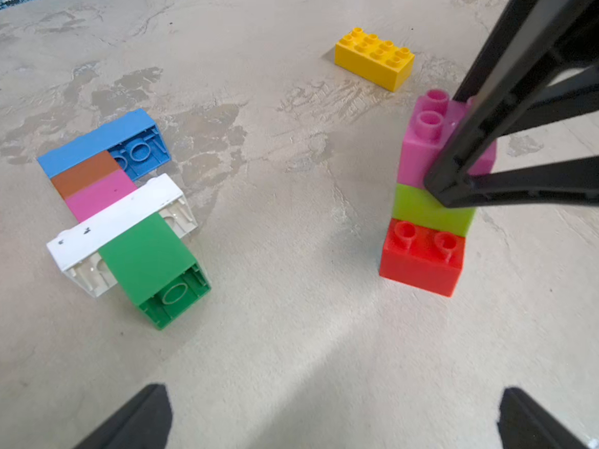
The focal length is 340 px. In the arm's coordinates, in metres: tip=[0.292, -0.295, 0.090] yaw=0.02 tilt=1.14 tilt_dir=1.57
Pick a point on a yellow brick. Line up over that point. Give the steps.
Yellow brick: pixel (369, 57)
Where the gripper would land: (331, 438)
Error right in the picture ≈ 0.029 m
Error up in the picture ≈ 0.257 m
Picture right, in the arm's axes = (cos(yaw), sin(yaw)) = (cos(0.02), sin(0.02)) = (1.000, 0.020)
Picture up, in the arm's axes = (-sin(yaw), cos(yaw)) = (-0.020, 1.000)
Move = error right × picture right + error up × picture up = 0.029 × (1.000, 0.020) + 0.257 × (-0.020, 1.000) = (0.024, 0.258) m
Goal = tip + move = (0.292, -0.295) + (0.024, 0.258) = (0.316, -0.037) m
Length of the move = √(0.024² + 0.258²) = 0.259 m
Lined up before moving (within 0.02 m)? 0.259 ≥ 0.02, so no
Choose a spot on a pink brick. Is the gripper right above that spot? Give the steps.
Pink brick: pixel (113, 187)
Where the gripper would land: (331, 438)
Error right in the picture ≈ -0.118 m
Error up in the picture ≈ 0.102 m
Picture right, in the arm's axes = (cos(yaw), sin(yaw)) = (cos(0.02), sin(0.02)) = (1.000, 0.020)
Picture up, in the arm's axes = (-sin(yaw), cos(yaw)) = (-0.020, 1.000)
Move = error right × picture right + error up × picture up = -0.118 × (1.000, 0.020) + 0.102 × (-0.020, 1.000) = (-0.120, 0.100) m
Goal = tip + move = (0.292, -0.295) + (-0.120, 0.100) = (0.172, -0.195) m
Length of the move = √((-0.120)² + 0.100²) = 0.156 m
Lined up (within 0.02 m)? 0.156 ≥ 0.02, so no
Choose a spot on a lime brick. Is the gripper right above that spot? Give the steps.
Lime brick: pixel (417, 208)
Where the gripper would land: (331, 438)
Error right in the picture ≈ 0.034 m
Error up in the picture ≈ 0.071 m
Picture right, in the arm's axes = (cos(yaw), sin(yaw)) = (cos(0.02), sin(0.02)) = (1.000, 0.020)
Picture up, in the arm's axes = (-sin(yaw), cos(yaw)) = (-0.020, 1.000)
Move = error right × picture right + error up × picture up = 0.034 × (1.000, 0.020) + 0.071 × (-0.020, 1.000) = (0.033, 0.072) m
Goal = tip + move = (0.292, -0.295) + (0.033, 0.072) = (0.325, -0.223) m
Length of the move = √(0.033² + 0.072²) = 0.079 m
Lined up (within 0.02 m)? 0.079 ≥ 0.02, so no
